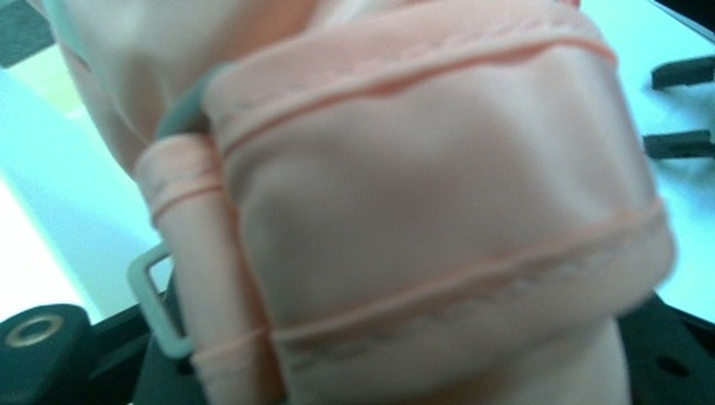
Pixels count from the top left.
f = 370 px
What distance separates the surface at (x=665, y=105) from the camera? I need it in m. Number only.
0.329
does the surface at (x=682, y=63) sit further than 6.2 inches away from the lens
yes
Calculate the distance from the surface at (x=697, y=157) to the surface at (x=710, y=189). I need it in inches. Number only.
1.8
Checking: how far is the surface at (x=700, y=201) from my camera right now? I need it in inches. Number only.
11.8
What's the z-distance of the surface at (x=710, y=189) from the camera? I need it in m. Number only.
0.305
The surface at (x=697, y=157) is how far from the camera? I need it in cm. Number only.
28.4
